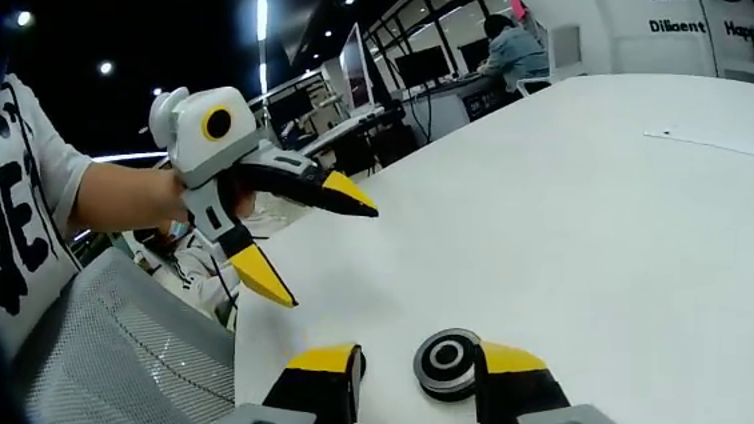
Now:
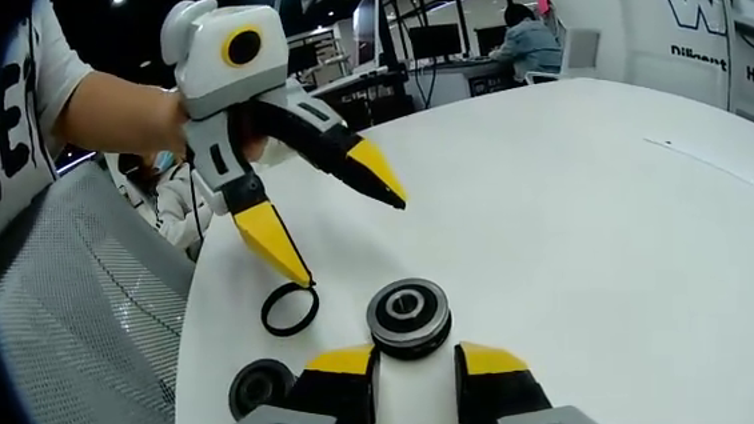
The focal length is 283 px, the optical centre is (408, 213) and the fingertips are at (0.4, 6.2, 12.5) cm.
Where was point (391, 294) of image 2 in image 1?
[433, 346]
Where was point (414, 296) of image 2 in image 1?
[454, 346]
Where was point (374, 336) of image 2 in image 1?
[422, 384]
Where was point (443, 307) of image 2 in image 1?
[476, 345]
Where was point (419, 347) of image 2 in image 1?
[464, 390]
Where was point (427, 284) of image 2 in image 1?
[463, 332]
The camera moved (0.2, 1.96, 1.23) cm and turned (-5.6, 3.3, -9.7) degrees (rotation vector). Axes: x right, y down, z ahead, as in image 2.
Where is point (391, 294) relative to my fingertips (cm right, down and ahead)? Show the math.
In image 1: (433, 346)
Lens distortion: too large to triangulate
Depth ≈ 14.7 cm
Right of the camera = (x - centre x) × depth / focal length = (391 - 408) × 14.7 / 283 = -0.9 cm
Down from the camera = (y - centre y) × depth / focal length = (294 - 213) × 14.7 / 283 = 4.2 cm
From the fingertips = (right, down, depth) - fingertips = (-0.9, 4.2, 14.7) - (0.4, 6.2, 12.5) = (-1.3, -2.0, 2.2) cm
Between the fingers? no
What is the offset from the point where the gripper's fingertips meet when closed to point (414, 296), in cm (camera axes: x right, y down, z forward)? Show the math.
In image 1: (454, 346)
Lens distortion: too large to triangulate
Depth ≈ 14.0 cm
Right of the camera = (x - centre x) × depth / focal length = (414 - 408) × 14.0 / 283 = 0.3 cm
Down from the camera = (y - centre y) × depth / focal length = (296 - 213) × 14.0 / 283 = 4.1 cm
From the fingertips = (right, down, depth) - fingertips = (0.3, 4.1, 14.0) - (0.4, 6.2, 12.5) = (-0.1, -2.1, 1.5) cm
Between the fingers? no
